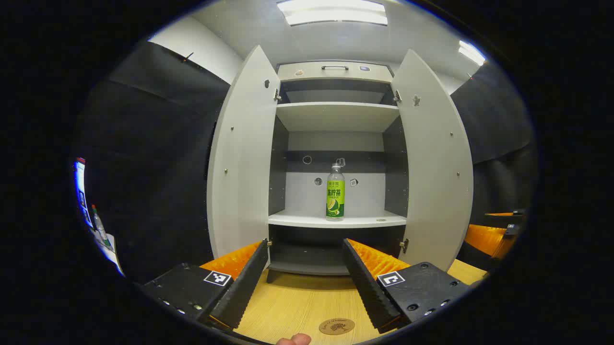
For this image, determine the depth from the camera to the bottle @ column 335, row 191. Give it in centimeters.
46.0 centimeters
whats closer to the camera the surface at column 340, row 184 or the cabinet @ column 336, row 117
The surface at column 340, row 184
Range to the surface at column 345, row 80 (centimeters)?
49.2 centimeters
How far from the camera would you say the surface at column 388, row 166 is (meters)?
0.618 meters
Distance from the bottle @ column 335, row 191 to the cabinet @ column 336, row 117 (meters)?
0.329 meters
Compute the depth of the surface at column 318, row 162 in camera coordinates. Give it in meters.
0.699 meters
